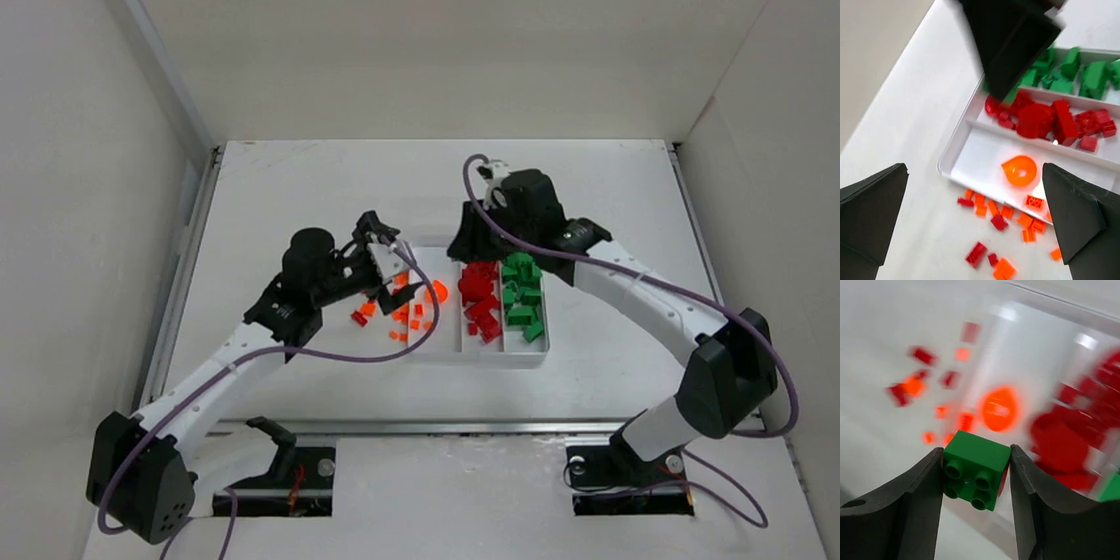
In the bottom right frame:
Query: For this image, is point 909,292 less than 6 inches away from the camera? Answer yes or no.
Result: no
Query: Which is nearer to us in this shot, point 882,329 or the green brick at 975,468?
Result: The green brick at 975,468 is closer.
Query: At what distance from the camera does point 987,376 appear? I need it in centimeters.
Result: Looks like 32.6 centimeters.
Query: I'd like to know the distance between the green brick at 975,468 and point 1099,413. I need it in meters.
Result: The distance is about 0.172 meters.
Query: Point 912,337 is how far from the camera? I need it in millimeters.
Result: It's roughly 379 millimeters from the lens.
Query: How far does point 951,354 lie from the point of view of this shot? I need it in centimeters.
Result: Maybe 35.3 centimeters.
